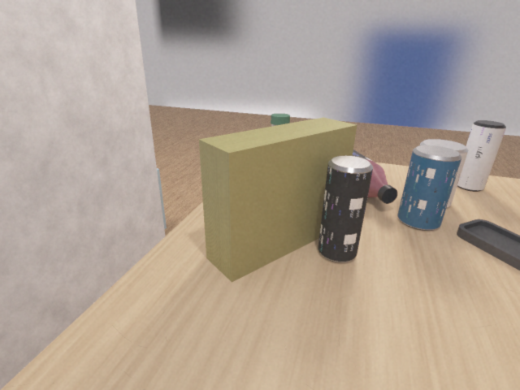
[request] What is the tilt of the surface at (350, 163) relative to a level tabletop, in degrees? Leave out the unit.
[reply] 1
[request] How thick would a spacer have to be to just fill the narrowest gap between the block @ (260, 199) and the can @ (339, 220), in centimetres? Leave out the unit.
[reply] 1.3
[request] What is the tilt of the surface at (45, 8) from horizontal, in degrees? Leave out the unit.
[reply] 90
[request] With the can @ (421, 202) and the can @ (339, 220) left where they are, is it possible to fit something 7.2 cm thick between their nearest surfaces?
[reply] Yep
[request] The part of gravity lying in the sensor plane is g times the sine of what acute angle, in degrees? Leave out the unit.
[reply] 64
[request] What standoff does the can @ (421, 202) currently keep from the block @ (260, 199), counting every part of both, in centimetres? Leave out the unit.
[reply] 10.1
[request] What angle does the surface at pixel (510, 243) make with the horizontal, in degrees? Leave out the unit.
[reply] 2
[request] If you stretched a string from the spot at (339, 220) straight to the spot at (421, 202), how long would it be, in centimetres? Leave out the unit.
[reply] 17.2
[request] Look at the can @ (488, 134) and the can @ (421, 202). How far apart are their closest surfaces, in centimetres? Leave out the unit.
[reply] 16.7
